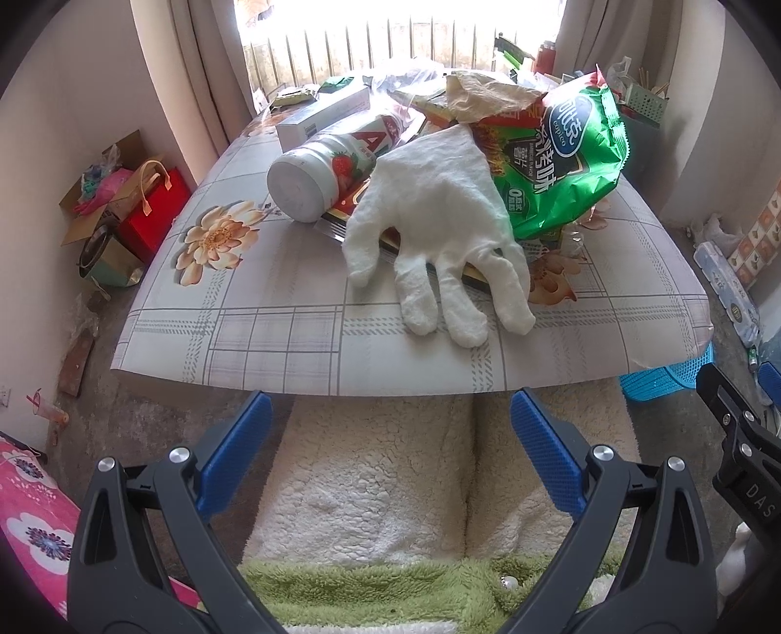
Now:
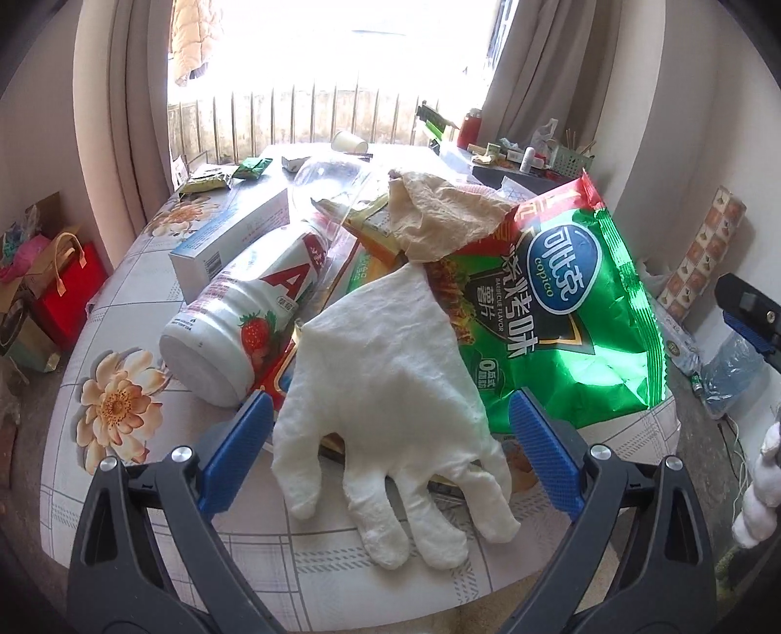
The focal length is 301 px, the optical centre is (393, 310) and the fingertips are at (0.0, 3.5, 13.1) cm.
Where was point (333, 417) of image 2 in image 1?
[392, 213]
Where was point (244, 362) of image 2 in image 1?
[332, 179]
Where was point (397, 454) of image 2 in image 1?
[439, 246]
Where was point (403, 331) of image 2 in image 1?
[449, 159]
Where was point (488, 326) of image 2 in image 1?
[520, 171]
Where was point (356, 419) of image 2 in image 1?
[409, 215]
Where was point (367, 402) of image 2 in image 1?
[418, 202]
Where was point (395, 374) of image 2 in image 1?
[440, 182]
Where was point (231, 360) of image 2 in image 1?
[323, 175]
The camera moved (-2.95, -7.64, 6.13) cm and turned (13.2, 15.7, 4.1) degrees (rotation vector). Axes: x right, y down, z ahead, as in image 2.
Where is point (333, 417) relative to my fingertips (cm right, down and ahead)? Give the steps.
Match in image 1: (392, 213)
Lens distortion: too large to triangulate
Depth by eye ≈ 15.6 cm
Right of the camera ≈ -3.3 cm
Down from the camera ≈ 5.9 cm
Offset = (right, down, depth) - fingertips = (-3.3, 5.9, 15.6) - (0.0, 3.5, 13.1) = (-3.3, 2.4, 2.5) cm
Would closing now pinch that exact spot? no
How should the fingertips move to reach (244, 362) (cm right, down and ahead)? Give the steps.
Match in image 1: (332, 179)
Lens distortion: too large to triangulate
Depth by eye ≈ 15.1 cm
Right of the camera ≈ -8.3 cm
Down from the camera ≈ 2.9 cm
Offset = (right, down, depth) - fingertips = (-8.3, 2.9, 15.1) - (0.0, 3.5, 13.1) = (-8.3, -0.6, 2.0) cm
Would closing now pinch that exact spot? no
